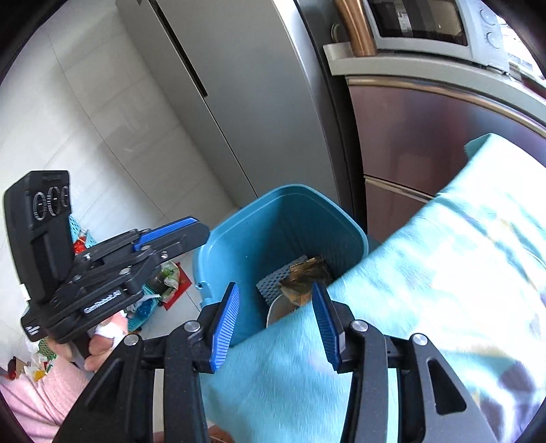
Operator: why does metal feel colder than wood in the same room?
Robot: metal conducts heat away from your hand faster than wood does.
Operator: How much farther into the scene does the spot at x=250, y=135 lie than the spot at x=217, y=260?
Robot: Approximately 39.1 cm.
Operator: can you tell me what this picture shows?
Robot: a black gripper with blue-tipped fingers reaches over a tie-dye style blue and white surface, near a blue bin with some trash in it, in a kitchen with a grey fridge and a microwave.
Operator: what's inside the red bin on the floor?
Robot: the bin is blue, not red; it has some trash in it.
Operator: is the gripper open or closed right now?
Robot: the gripper is open, with its fingers spread apart.
